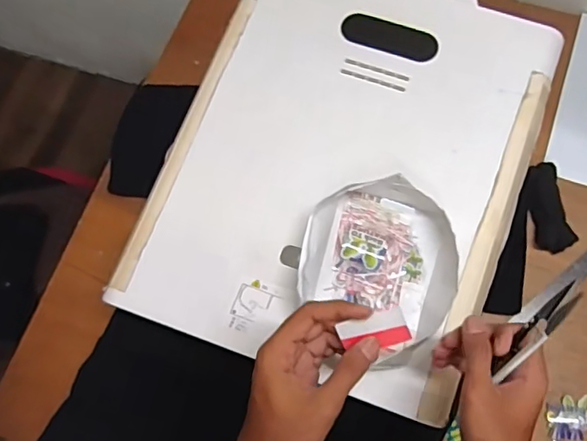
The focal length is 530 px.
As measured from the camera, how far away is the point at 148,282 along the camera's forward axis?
609 millimetres

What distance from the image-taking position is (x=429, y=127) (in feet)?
2.073

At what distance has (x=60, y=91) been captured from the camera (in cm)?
190.8

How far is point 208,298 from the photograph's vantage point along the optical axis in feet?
1.943

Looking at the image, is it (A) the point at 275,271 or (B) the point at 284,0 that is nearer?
(A) the point at 275,271

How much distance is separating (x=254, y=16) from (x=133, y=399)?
51.1cm

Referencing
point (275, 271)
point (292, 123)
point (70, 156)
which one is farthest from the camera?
point (70, 156)

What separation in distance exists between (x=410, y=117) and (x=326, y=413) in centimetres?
38.8

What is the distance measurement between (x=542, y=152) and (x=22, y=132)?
1.661m

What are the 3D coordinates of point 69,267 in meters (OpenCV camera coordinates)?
(-0.323, 0.069, 0.782)

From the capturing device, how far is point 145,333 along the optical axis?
0.690 m

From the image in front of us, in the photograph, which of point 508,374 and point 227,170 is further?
point 227,170

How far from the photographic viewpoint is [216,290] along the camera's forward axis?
593mm

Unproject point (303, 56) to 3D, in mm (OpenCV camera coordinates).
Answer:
(14, -202, 681)

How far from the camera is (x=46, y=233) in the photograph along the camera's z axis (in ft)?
3.507

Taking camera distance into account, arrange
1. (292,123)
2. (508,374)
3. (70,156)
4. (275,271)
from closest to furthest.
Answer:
(508,374), (275,271), (292,123), (70,156)

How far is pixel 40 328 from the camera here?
0.756m

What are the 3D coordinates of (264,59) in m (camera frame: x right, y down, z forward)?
(-0.035, -0.199, 0.686)

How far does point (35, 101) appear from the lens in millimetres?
1887

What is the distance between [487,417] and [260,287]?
282mm

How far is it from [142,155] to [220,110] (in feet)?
0.751

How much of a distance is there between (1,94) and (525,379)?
77.05 inches

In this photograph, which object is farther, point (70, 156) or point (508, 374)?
point (70, 156)
